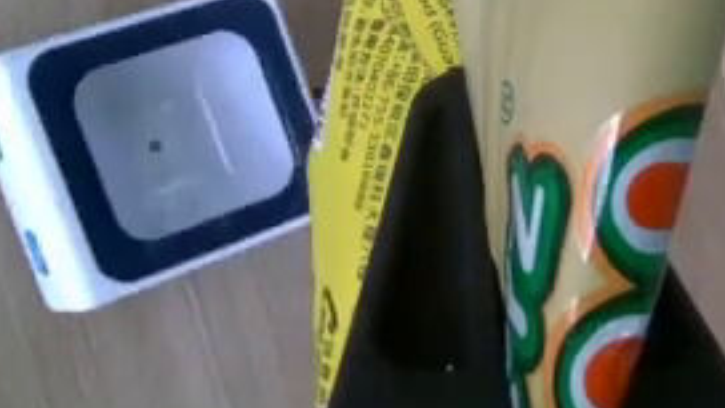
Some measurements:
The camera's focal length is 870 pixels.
1. What depth does the camera see the spot at column 259, row 348 at? (Unit: cm) No need to be exact.
40 centimeters.
2. How far does the spot at column 246, row 217 lie from the point of view of this shot? (Unit: cm) No need to be exact.
35 centimeters.
3. Tell me the distance from the camera to the spot at column 33, row 94. (Unit: cm) No need to be exact.
32 centimeters.
4. Need the closer of the spot at column 198, row 369 and the spot at column 699, row 230 to the camera.
The spot at column 198, row 369.
5. Give the depth of the spot at column 142, row 198 relative to the camera. (Unit: cm) No need to be exact.
33 centimeters.
6. depth of the spot at column 1, row 4
(Unit: cm) No need to be exact.
35 centimeters.
7. how far is it the spot at column 142, row 198 to the spot at column 259, row 348
(Unit: cm) No need to be exact.
10 centimeters.
